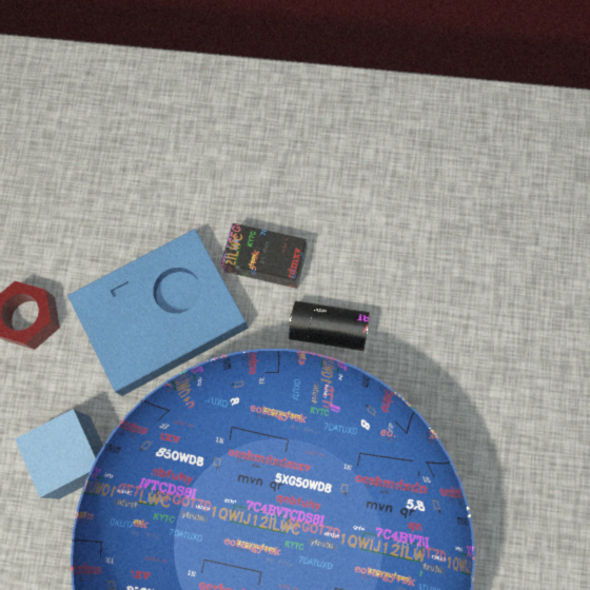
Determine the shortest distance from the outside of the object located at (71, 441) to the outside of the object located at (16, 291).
5.9 centimeters
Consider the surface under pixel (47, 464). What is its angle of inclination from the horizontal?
0 deg
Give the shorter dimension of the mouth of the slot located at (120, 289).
0.5 centimeters
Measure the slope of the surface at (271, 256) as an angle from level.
0 deg
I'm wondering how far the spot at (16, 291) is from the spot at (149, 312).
9.1 centimeters
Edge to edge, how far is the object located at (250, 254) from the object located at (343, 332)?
1.2 centimeters
